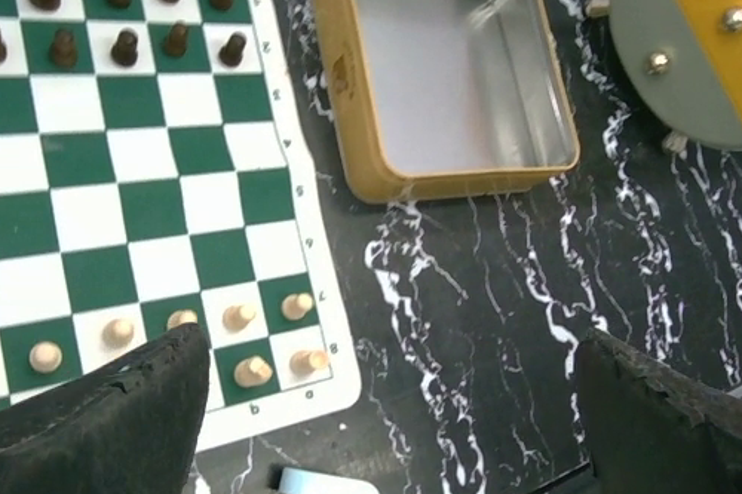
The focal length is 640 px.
How far must the jaws travel forward to reach the level of the board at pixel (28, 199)?
[1] 60 mm
[2] 180 mm
[3] 125 mm
[4] 87 mm
2

Operator check: the board left or right of TCP?
[1] left
[2] right
1

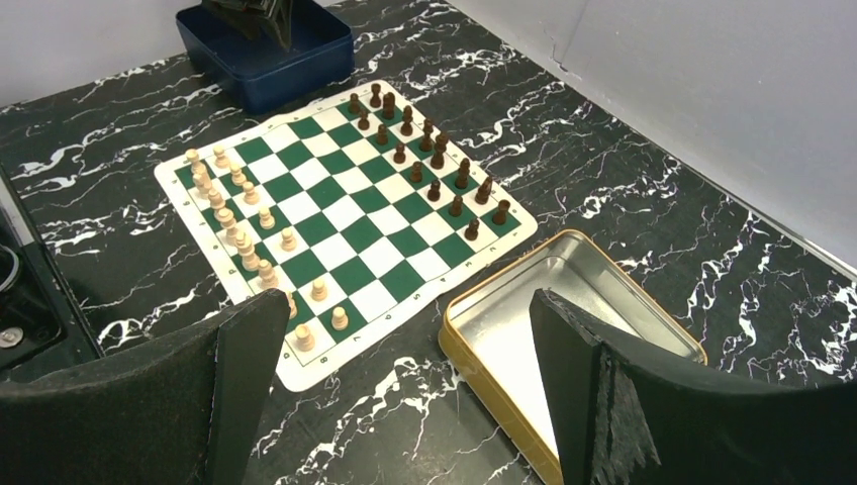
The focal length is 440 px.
How far must the jaws travel forward to reach the level of the board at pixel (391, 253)?
[1] 140 mm
[2] 224 mm
2

Operator check: the board left or right of TCP?
[1] left
[2] right
1

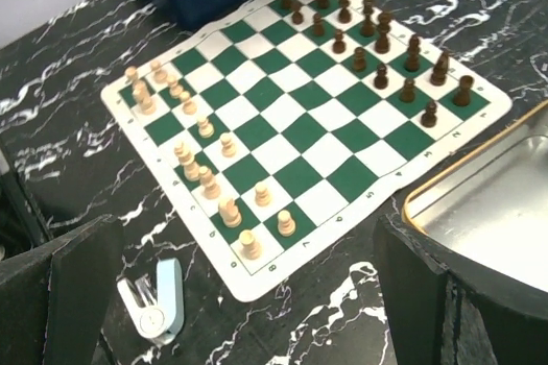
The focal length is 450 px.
How far must the jaws travel forward to reach the level of the board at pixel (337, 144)?
[1] 157 mm
[2] 230 mm
2

Operator check: the board left or right of TCP?
[1] left
[2] right
2

